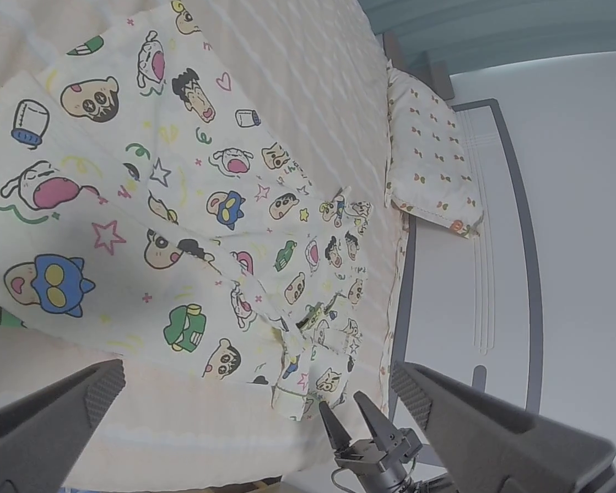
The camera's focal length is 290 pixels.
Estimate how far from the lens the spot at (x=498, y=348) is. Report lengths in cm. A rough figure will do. Roughly 79cm
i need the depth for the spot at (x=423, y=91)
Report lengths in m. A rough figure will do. Roughly 1.07m
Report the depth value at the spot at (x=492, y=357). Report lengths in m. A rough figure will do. Roughly 0.78m
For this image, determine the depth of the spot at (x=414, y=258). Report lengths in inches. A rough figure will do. Roughly 42in
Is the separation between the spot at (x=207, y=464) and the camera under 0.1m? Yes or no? No
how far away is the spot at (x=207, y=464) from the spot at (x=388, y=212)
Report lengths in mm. Roughly 780mm
